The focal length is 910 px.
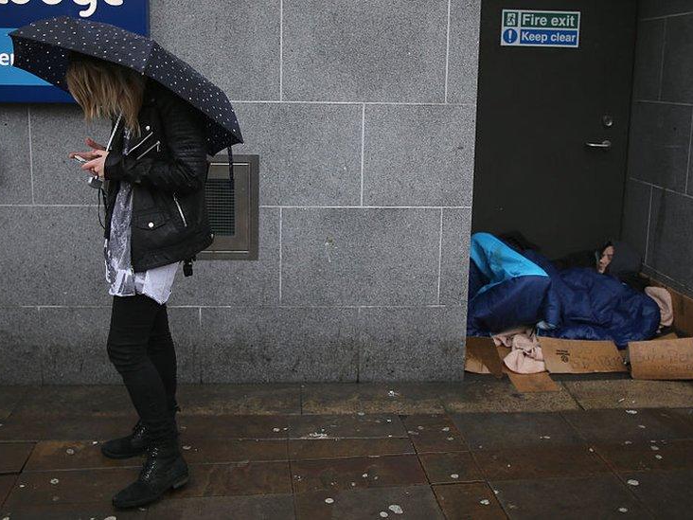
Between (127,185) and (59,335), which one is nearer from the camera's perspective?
(127,185)

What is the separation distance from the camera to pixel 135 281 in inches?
153

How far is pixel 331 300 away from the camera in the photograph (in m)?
5.48

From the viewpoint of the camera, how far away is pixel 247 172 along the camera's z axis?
208 inches

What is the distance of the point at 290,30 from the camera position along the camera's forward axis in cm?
518

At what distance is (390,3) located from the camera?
5.20 metres

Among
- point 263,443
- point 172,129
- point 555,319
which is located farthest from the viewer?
point 555,319

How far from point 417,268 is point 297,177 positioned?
901mm

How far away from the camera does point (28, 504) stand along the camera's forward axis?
4.05m

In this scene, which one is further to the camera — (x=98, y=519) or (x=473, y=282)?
(x=473, y=282)

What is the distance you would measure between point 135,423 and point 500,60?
12.4 ft

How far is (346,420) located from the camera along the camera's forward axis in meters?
5.04

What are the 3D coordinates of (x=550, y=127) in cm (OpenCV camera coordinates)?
(155, -100, 691)

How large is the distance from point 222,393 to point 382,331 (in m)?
1.02

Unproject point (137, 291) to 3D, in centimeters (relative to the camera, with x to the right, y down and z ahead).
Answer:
(-89, 13, 389)

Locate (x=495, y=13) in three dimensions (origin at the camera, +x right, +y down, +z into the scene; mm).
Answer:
(1094, -1805, 6691)

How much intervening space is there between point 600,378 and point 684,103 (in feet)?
6.45

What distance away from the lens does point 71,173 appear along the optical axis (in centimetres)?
524

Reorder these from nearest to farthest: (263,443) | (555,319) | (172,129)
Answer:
(172,129), (263,443), (555,319)

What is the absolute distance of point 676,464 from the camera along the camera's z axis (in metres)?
4.55

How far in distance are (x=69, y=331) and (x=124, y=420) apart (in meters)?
0.75

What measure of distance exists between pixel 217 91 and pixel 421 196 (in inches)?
71.3
